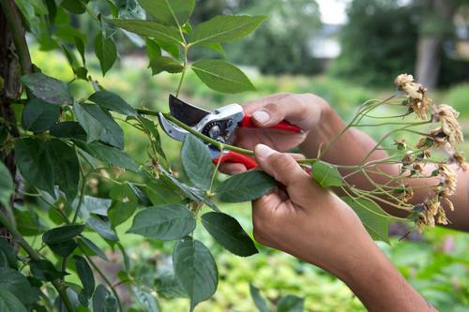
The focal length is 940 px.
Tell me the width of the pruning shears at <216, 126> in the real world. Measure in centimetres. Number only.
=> 7.1
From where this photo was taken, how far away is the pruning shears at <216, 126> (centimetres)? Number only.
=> 123.3
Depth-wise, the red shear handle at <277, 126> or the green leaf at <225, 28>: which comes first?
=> green leaf
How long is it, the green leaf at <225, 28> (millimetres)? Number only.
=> 83
